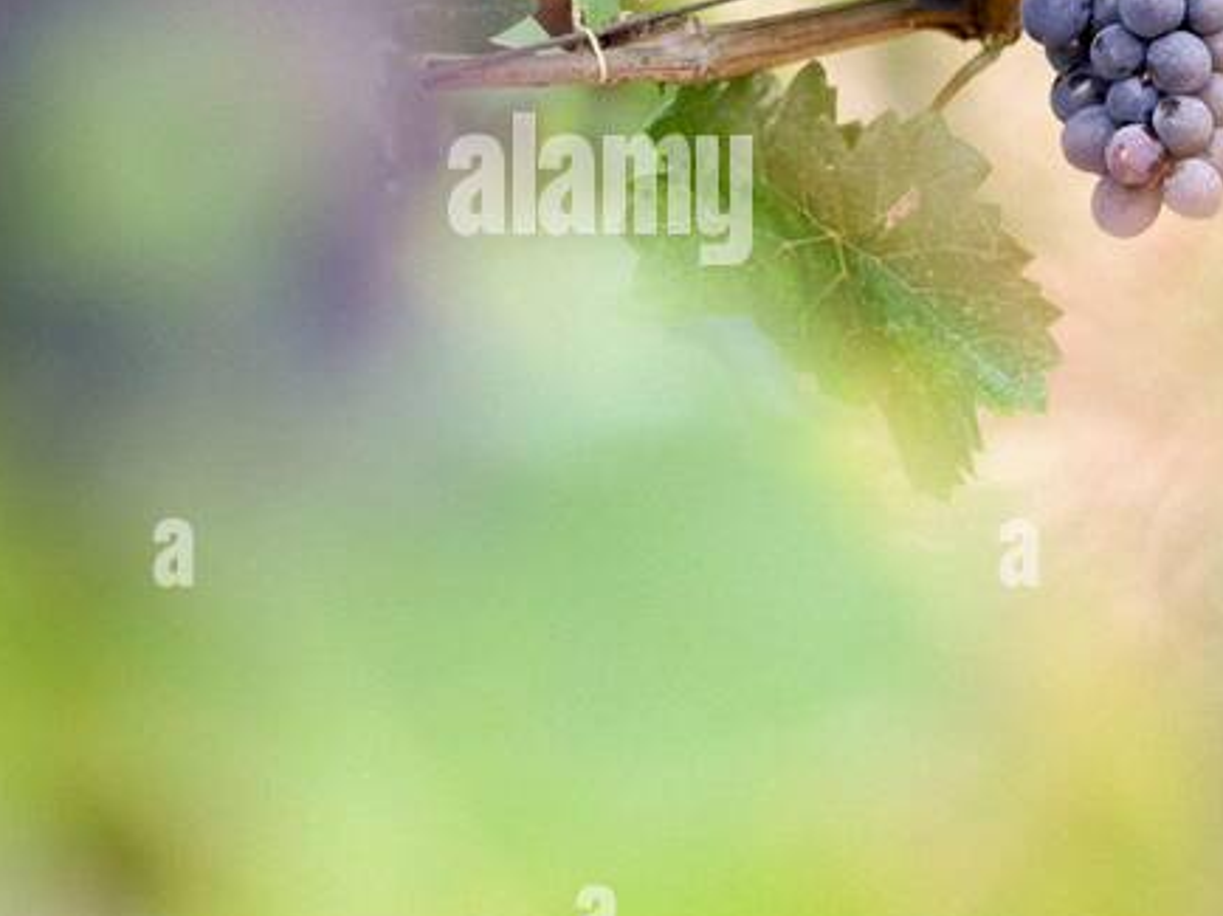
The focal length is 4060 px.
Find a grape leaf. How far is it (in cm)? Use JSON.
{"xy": [877, 263], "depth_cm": 82.3}
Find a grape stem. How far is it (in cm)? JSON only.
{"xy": [993, 1], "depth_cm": 82.4}
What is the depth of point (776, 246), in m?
0.825
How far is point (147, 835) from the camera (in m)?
0.453
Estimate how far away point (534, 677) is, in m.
0.436
